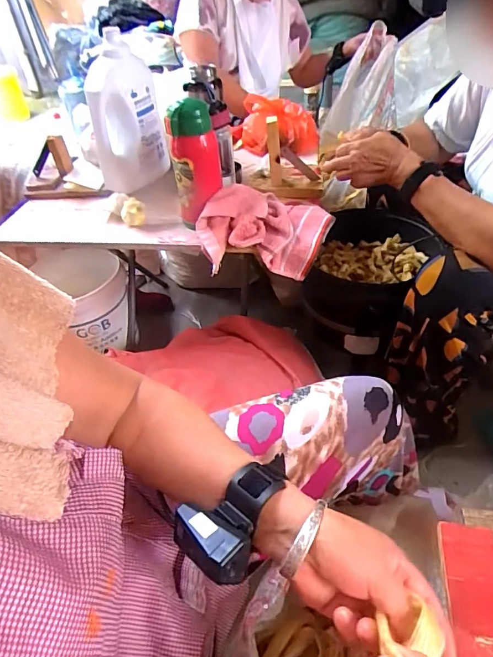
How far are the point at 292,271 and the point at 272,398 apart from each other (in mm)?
270

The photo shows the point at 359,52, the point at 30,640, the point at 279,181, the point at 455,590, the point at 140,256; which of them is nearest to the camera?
the point at 30,640

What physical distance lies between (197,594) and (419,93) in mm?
2605

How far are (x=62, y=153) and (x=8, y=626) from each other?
90.6 cm

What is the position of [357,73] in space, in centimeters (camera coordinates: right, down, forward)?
(32.3, -74.3, 122.0)

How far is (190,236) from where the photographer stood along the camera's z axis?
0.746 m

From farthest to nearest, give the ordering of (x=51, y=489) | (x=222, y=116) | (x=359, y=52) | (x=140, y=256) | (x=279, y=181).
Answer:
(x=140, y=256) → (x=359, y=52) → (x=279, y=181) → (x=222, y=116) → (x=51, y=489)

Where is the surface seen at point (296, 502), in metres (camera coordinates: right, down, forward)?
(0.039, 0.134, 0.323)

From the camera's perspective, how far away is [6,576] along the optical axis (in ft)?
0.656

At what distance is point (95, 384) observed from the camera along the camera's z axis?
36.0 centimetres

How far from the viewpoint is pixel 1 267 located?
24.9cm

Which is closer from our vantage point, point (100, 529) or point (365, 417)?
point (100, 529)

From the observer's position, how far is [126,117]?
0.793 metres

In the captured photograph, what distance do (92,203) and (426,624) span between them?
852 millimetres

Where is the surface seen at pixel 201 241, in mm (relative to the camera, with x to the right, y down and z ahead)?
(-77, -148, 714)

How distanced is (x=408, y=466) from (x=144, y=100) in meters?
0.806

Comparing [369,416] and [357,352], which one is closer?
[369,416]

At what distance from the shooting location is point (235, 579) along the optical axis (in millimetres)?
291

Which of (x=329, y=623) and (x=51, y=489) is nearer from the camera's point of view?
(x=51, y=489)

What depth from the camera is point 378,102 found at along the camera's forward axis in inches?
47.71

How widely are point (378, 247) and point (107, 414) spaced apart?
810mm

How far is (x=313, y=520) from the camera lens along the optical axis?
308 millimetres

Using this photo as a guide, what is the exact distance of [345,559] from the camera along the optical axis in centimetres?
29.6
